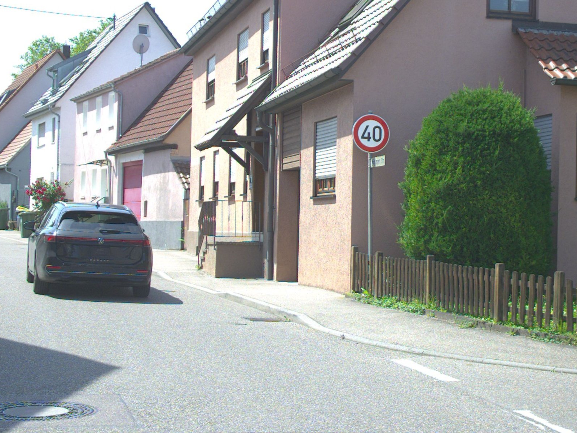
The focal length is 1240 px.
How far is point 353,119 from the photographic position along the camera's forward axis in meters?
19.7

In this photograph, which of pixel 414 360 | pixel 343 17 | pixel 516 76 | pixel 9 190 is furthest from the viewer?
pixel 9 190

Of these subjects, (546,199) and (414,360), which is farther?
(546,199)

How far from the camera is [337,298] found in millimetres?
19446

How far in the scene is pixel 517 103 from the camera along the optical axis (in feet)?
59.0

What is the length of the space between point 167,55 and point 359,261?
129 feet

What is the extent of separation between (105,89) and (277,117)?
25.0 metres

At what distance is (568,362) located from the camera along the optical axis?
12.9 meters

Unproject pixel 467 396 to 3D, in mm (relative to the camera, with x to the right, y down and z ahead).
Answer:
(1537, 1535, 10609)

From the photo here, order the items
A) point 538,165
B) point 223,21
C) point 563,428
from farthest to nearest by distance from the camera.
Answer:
1. point 223,21
2. point 538,165
3. point 563,428

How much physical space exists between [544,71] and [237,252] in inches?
317

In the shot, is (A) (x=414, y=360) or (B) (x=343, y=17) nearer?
(A) (x=414, y=360)

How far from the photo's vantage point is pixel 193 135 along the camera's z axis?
40.3 metres

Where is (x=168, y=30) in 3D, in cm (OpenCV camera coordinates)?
(-558, -858, 5727)

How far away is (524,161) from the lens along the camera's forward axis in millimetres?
17495

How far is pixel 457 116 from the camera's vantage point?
59.1 feet

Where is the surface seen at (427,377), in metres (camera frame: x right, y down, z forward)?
(1.32, 1.52, 11.72)

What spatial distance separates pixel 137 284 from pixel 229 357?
5944 millimetres

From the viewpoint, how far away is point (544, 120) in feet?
59.0

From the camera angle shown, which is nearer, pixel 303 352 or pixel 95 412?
pixel 95 412

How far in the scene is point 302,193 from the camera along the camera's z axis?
959 inches

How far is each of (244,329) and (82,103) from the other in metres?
41.6

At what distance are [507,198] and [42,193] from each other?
40.2 meters
